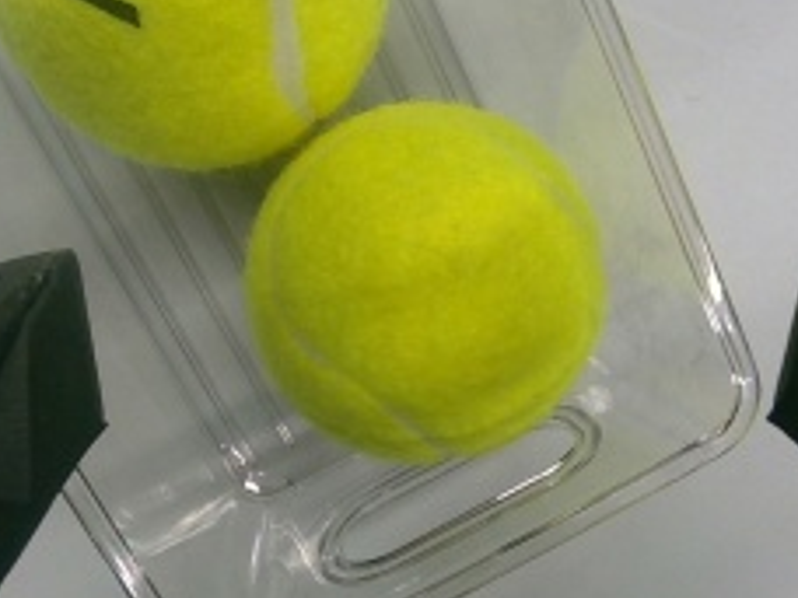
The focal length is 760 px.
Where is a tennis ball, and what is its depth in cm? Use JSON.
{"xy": [187, 26], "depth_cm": 10.5}
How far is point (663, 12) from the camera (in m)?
0.179
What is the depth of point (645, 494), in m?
0.201
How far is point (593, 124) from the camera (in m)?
0.181
